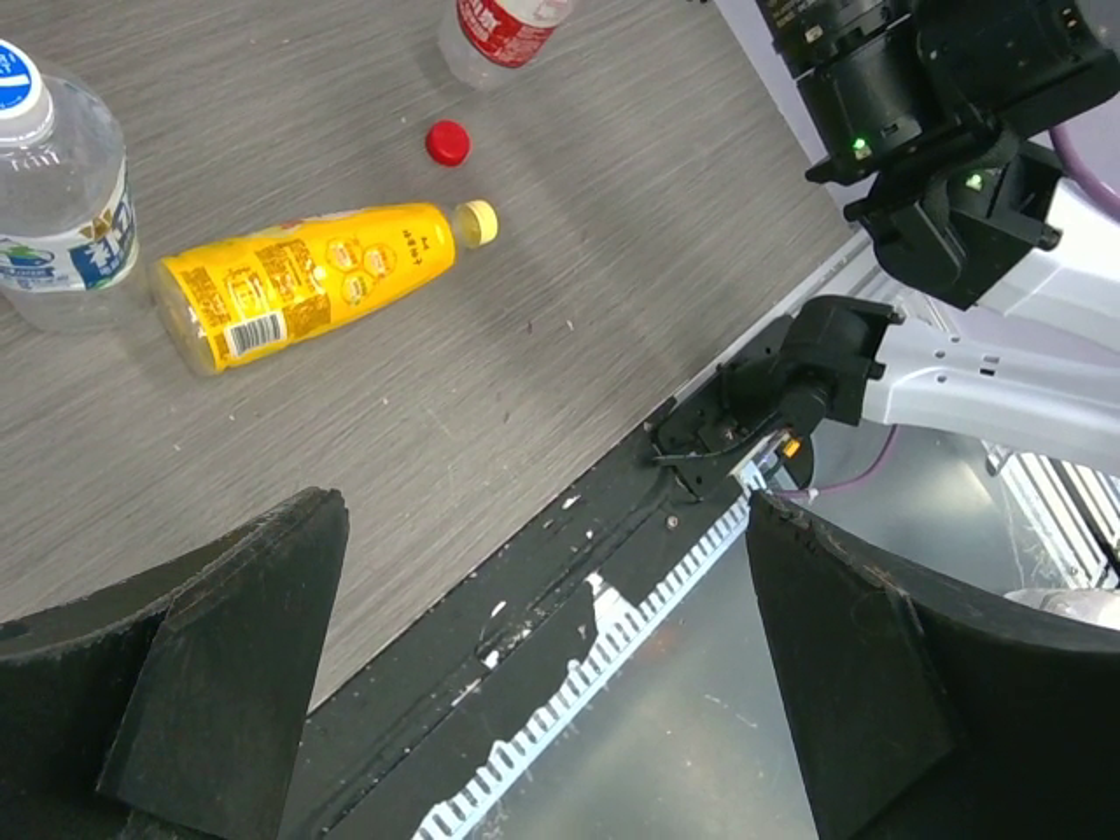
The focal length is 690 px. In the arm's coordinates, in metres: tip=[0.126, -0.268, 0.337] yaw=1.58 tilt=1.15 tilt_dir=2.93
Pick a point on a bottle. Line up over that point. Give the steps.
Bottle: at (72, 275)
Going straight down, the gripper lands at: (322, 555)
Offset right in the image: about -0.134 m
Offset up in the image: about 0.119 m
Image right, in the arm's axes = (cos(yaw), sin(yaw)) = (cos(1.58), sin(1.58)) = (-0.009, 1.000)
Image up, in the arm's axes = (-sin(yaw), cos(yaw)) = (-1.000, -0.009)
Move = offset right * image right + offset up * image up = -0.134 * (-0.009, 1.000) + 0.119 * (-1.000, -0.009) = (-0.118, -0.135) m
New position = tip + move = (0.126, -0.268) + (-0.118, -0.135) = (0.008, -0.403) m
Distance to move = sqrt((-0.118)^2 + (-0.135)^2) = 0.179 m
Lined up to begin with (within 0.02 m)? 0.179 >= 0.02, so no
